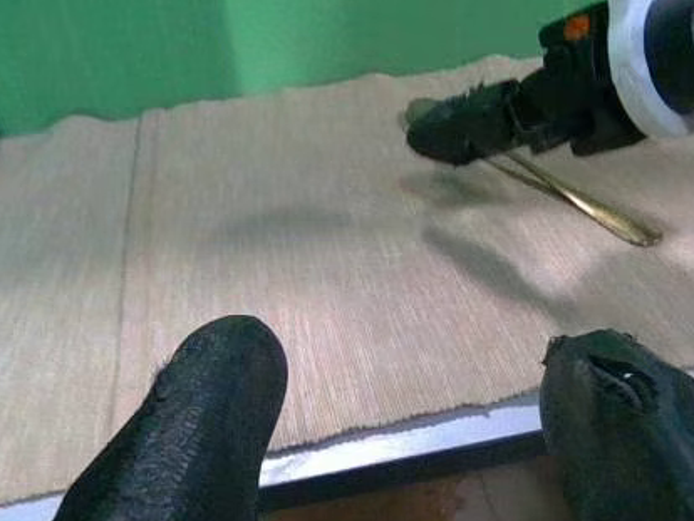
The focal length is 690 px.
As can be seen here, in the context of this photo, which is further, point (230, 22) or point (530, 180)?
point (230, 22)

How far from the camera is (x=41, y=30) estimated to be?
46.3cm

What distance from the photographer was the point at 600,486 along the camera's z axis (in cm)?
7.8

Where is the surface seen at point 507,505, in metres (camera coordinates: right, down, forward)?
(0.225, 0.345, 0.943)

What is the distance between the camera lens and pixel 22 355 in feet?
1.035

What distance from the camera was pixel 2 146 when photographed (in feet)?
1.578

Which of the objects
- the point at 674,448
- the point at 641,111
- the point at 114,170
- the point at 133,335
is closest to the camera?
the point at 674,448

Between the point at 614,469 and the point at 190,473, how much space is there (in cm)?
4.6

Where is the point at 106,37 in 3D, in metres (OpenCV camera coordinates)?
(-0.163, -0.151, 0.473)

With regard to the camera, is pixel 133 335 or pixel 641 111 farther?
pixel 133 335

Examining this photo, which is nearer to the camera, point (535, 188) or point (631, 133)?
point (631, 133)

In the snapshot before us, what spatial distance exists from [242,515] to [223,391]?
1.4cm

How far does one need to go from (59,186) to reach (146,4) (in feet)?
0.448

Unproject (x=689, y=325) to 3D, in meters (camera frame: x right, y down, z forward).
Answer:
(0.155, 0.030, 0.305)

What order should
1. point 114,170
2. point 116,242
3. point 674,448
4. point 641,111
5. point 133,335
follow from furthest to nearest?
point 114,170 → point 116,242 → point 133,335 → point 641,111 → point 674,448

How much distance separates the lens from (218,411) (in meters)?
0.073

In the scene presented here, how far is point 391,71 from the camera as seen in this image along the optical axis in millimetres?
522

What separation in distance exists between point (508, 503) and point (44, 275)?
0.775 metres

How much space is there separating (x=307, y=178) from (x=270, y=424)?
335 millimetres

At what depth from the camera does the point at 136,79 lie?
0.493 m

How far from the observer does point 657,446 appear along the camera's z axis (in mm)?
68

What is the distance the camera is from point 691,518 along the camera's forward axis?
2.41 inches

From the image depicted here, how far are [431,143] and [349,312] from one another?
0.457 ft
